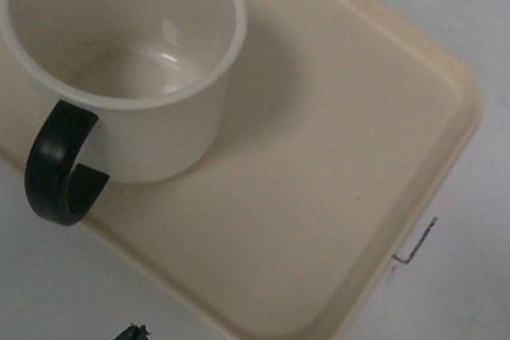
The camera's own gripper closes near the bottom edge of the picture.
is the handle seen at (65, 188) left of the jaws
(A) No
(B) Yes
B
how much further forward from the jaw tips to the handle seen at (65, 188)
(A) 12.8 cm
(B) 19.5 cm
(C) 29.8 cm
A
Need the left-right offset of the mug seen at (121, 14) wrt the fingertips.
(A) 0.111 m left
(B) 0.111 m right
A
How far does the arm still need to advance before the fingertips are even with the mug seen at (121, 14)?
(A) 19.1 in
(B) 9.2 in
B
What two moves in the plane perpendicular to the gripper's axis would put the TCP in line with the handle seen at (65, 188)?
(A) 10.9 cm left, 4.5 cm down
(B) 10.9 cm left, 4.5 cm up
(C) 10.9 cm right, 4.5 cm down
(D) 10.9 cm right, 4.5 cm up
A
